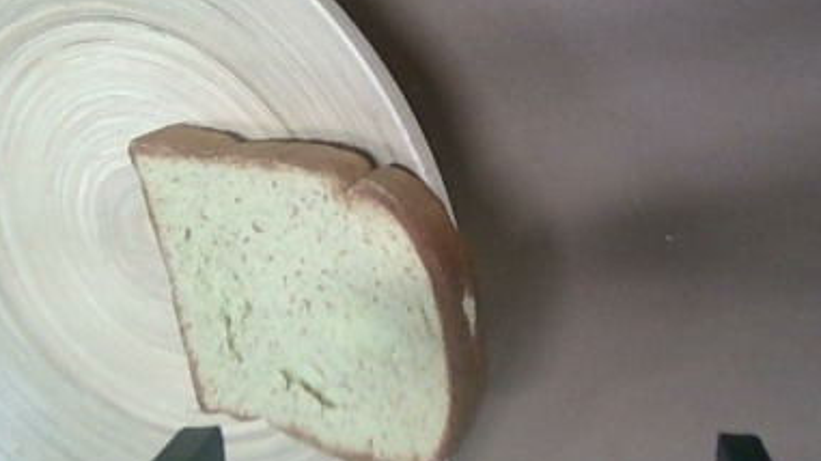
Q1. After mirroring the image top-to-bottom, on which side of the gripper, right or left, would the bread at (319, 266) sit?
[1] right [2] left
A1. [2]

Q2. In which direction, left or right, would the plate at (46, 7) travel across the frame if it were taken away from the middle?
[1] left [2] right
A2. [1]

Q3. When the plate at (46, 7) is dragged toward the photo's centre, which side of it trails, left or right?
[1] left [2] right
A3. [1]

